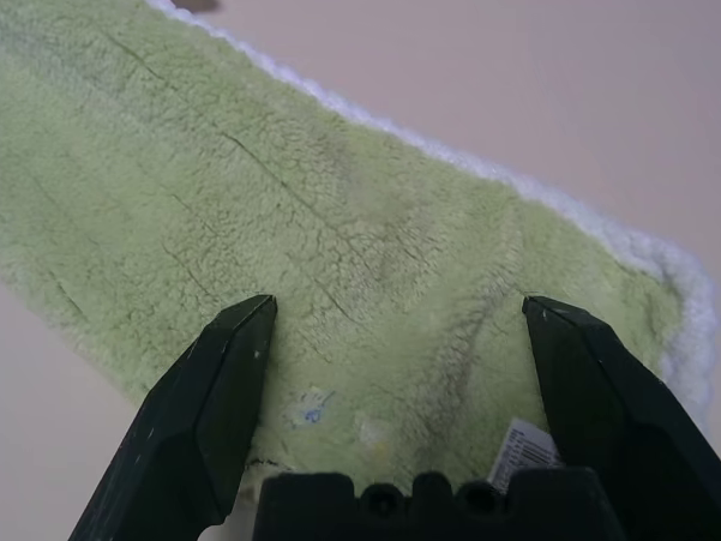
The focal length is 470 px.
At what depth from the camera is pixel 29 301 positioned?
0.124 metres

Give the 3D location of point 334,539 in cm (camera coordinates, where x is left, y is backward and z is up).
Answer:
(0.3, -6.0, -3.4)

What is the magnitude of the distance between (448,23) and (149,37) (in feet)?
0.426

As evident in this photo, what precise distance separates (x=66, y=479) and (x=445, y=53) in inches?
7.94

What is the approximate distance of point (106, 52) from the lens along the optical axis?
14.9cm

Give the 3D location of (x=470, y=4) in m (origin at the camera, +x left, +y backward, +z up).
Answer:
(-0.052, -0.224, 0.126)

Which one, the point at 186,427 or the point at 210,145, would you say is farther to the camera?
the point at 210,145

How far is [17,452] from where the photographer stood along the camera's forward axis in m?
0.114

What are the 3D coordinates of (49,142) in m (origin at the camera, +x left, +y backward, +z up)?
(0.094, -0.140, 0.039)

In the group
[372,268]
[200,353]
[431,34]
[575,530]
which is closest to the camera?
[575,530]

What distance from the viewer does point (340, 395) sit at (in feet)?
0.378

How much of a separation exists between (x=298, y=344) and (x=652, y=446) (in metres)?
0.077

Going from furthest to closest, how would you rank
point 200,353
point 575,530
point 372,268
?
point 372,268
point 200,353
point 575,530

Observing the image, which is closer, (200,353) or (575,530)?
(575,530)

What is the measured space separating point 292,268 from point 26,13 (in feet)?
0.410

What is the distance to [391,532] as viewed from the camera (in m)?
0.060

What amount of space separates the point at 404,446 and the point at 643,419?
0.052 m

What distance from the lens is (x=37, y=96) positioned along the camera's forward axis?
0.145m

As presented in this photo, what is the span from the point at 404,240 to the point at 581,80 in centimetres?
13.3

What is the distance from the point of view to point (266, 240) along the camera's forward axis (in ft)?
0.429

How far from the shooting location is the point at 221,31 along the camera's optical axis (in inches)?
6.32

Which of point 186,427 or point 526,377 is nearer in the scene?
point 186,427

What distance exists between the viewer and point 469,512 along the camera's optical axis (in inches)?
2.49
